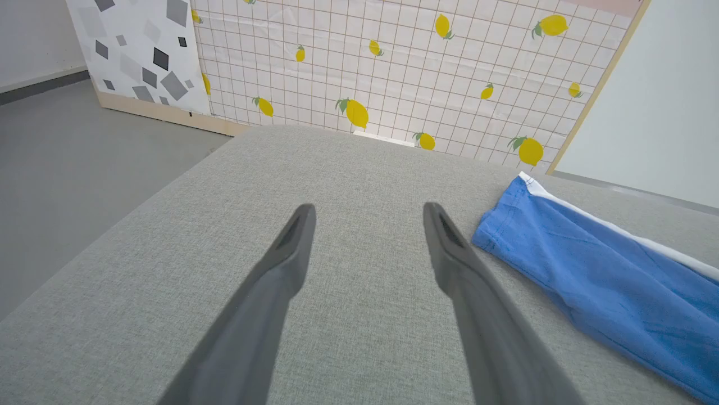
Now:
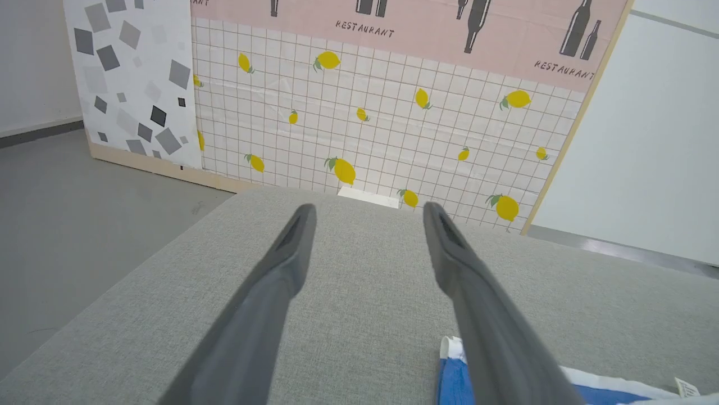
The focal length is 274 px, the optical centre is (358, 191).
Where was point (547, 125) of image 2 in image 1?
[585, 57]
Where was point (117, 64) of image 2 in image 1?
[111, 3]
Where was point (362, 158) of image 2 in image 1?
[376, 99]
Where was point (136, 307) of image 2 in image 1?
[140, 242]
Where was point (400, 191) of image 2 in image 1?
[416, 135]
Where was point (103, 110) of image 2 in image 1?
[105, 55]
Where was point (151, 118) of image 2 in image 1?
[154, 61]
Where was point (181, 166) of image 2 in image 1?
[189, 113]
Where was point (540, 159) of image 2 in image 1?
[572, 97]
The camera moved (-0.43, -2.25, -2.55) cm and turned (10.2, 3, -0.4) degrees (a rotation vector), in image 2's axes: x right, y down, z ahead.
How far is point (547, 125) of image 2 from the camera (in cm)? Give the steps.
Same point in image 1: (585, 57)
Lens distortion: too large to triangulate
Depth ~ 81.5 cm
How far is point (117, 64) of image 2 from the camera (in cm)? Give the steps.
Same point in image 1: (111, 3)
Lens distortion: too large to triangulate
Depth ~ 94.6 cm
